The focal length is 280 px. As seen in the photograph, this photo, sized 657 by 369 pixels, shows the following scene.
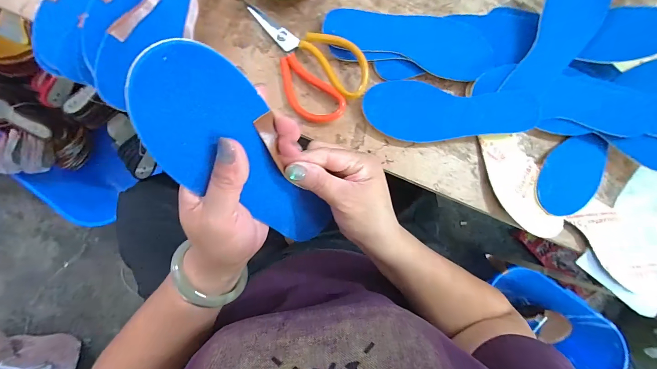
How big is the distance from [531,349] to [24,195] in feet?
4.646

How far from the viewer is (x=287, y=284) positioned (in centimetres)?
34.1

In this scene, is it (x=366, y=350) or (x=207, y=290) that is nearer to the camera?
(x=366, y=350)

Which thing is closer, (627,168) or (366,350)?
(366,350)

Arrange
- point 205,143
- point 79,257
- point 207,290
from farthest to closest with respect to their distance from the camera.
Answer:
point 79,257
point 207,290
point 205,143

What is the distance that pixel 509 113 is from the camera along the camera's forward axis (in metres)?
0.367

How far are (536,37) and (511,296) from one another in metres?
1.021

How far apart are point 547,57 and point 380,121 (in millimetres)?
222

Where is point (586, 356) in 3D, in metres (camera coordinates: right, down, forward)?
(0.840, 0.560, 0.924)

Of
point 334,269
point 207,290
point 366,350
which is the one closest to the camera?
point 366,350

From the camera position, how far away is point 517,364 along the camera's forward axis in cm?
26.4

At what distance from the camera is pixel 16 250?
3.260 feet

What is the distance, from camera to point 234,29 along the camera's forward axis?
1.212ft

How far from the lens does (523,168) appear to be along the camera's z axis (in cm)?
37.3

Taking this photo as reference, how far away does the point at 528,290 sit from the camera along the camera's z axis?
3.295 feet

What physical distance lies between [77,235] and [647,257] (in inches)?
57.35

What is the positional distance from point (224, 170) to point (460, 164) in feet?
1.017

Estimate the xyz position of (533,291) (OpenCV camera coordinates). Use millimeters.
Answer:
(715, 375, 992)

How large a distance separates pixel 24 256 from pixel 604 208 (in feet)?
5.140

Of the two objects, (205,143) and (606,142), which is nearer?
(205,143)

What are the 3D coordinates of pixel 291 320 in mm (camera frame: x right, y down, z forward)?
(-30, 110, 229)

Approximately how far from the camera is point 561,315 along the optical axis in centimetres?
93.3

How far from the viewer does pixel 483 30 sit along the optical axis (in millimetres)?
378
